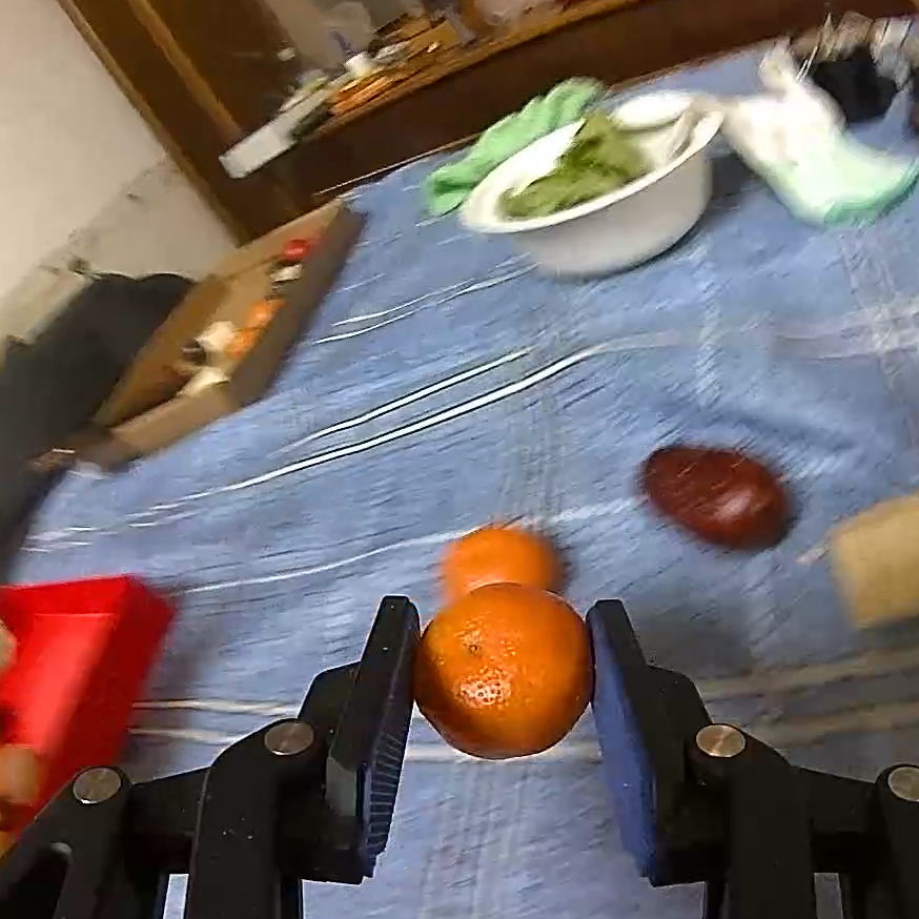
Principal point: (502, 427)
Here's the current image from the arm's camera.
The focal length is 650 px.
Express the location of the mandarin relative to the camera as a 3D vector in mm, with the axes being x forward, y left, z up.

101, -1, -36

